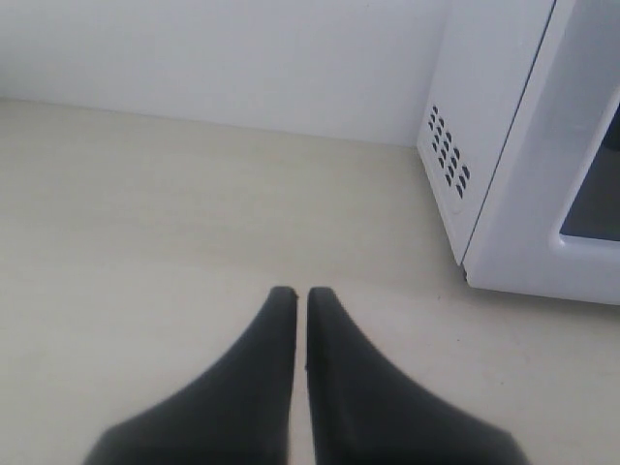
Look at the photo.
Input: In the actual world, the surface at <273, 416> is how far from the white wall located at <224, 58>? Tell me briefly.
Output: The surface at <273, 416> and the white wall located at <224, 58> are 60.2 centimetres apart.
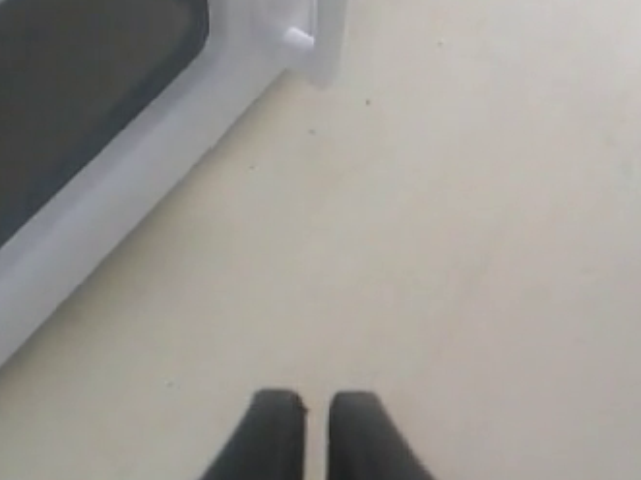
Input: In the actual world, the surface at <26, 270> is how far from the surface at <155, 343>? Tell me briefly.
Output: The surface at <26, 270> and the surface at <155, 343> are 8.4 centimetres apart.
